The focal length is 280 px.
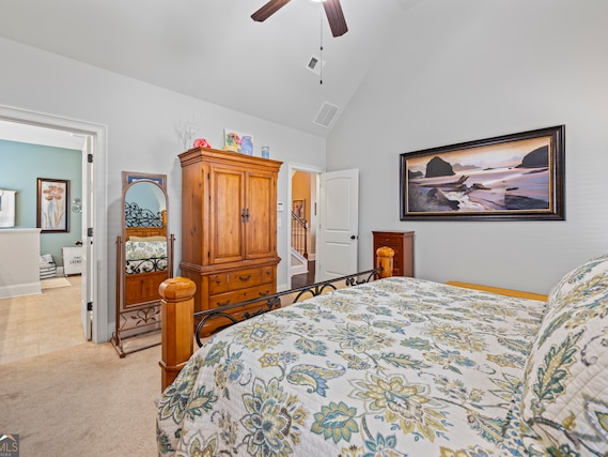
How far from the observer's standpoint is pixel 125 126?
284 centimetres

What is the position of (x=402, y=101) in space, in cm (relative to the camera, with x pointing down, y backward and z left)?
(-179, -406, -137)

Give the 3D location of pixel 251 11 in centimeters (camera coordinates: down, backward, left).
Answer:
(-214, -279, 53)

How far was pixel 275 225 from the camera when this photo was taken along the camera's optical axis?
3556 mm

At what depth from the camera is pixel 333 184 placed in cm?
483

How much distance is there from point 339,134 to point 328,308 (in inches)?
159

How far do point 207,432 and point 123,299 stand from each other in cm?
241

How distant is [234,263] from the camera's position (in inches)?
122

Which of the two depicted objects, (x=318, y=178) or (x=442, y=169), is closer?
(x=442, y=169)

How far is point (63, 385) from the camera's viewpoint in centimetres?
202

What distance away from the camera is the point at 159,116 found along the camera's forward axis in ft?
10.1

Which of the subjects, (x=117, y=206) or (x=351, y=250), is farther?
(x=351, y=250)

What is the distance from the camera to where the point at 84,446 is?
1.49 m

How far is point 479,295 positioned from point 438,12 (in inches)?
146

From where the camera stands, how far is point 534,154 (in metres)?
3.12

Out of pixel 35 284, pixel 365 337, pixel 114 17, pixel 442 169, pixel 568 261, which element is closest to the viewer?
pixel 365 337

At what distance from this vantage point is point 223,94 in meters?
3.50

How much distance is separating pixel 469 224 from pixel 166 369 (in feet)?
11.8

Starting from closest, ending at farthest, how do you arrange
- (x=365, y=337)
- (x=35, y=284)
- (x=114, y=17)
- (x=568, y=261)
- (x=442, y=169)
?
(x=365, y=337), (x=114, y=17), (x=568, y=261), (x=442, y=169), (x=35, y=284)

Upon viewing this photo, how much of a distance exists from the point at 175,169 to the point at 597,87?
434cm

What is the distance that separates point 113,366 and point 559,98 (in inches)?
192

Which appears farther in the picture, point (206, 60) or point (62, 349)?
point (206, 60)

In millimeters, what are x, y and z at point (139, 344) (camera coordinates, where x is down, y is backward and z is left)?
(1131, -2725, 1620)
